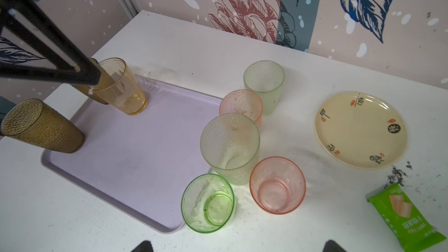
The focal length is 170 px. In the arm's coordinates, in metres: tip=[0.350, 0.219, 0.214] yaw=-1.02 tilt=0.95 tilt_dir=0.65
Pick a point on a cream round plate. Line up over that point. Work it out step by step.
Cream round plate: at (361, 129)
Spot straight below the gripper: (255, 246)
Error right in the image ~ 0.210 m
Error up in the image ~ 0.180 m
Image right, in the arm's axes = (cos(yaw), sin(yaw)) = (cos(-1.02), sin(-1.02)) = (0.523, -0.852)
Image up, in the arm's axes = (-sin(yaw), cos(yaw)) = (0.852, 0.523)
Move = error right * image right + error up * image up = 0.210 * (0.523, -0.852) + 0.180 * (0.852, 0.523) = (0.263, -0.085) m
New position = tip + move = (0.350, 0.219) + (0.263, -0.085) = (0.613, 0.134) m
Length of the move = sqrt(0.263**2 + (-0.085)**2) = 0.276 m
Lined up to begin with (within 0.02 m)? 0.276 >= 0.02, so no
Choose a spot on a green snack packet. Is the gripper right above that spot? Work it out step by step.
Green snack packet: at (404, 220)
Spot straight below the gripper: (255, 246)
Error right in the image ~ 0.214 m
Error up in the image ~ 0.028 m
Image right, in the arm's axes = (cos(yaw), sin(yaw)) = (cos(-1.02), sin(-1.02)) = (0.523, -0.852)
Image up, in the arm's axes = (-sin(yaw), cos(yaw)) = (0.852, 0.523)
Move = error right * image right + error up * image up = 0.214 * (0.523, -0.852) + 0.028 * (0.852, 0.523) = (0.136, -0.168) m
New position = tip + move = (0.350, 0.219) + (0.136, -0.168) = (0.486, 0.051) m
Length of the move = sqrt(0.136**2 + (-0.168)**2) = 0.216 m
Lined up (within 0.02 m)? 0.216 >= 0.02, so no
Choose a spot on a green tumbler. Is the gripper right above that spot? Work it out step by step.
Green tumbler: at (208, 203)
Spot straight below the gripper: (255, 246)
Error right in the image ~ -0.078 m
Error up in the image ~ 0.063 m
Image right, in the arm's axes = (cos(yaw), sin(yaw)) = (cos(-1.02), sin(-1.02)) = (0.523, -0.852)
Image up, in the arm's axes = (-sin(yaw), cos(yaw)) = (0.852, 0.523)
Move = error right * image right + error up * image up = -0.078 * (0.523, -0.852) + 0.063 * (0.852, 0.523) = (0.013, 0.099) m
New position = tip + move = (0.350, 0.219) + (0.013, 0.099) = (0.363, 0.318) m
Length of the move = sqrt(0.013**2 + 0.099**2) = 0.100 m
Lined up (within 0.02 m)? 0.100 >= 0.02, so no
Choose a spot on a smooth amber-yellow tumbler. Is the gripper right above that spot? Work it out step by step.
Smooth amber-yellow tumbler: at (123, 87)
Spot straight below the gripper: (255, 246)
Error right in the image ~ -0.243 m
Error up in the image ~ 0.264 m
Image right, in the arm's axes = (cos(yaw), sin(yaw)) = (cos(-1.02), sin(-1.02)) = (0.523, -0.852)
Image up, in the arm's axes = (-sin(yaw), cos(yaw)) = (0.852, 0.523)
Move = error right * image right + error up * image up = -0.243 * (0.523, -0.852) + 0.264 * (0.852, 0.523) = (0.098, 0.345) m
New position = tip + move = (0.350, 0.219) + (0.098, 0.345) = (0.448, 0.564) m
Length of the move = sqrt(0.098**2 + 0.345**2) = 0.359 m
Lined up (within 0.02 m)? 0.359 >= 0.02, so no
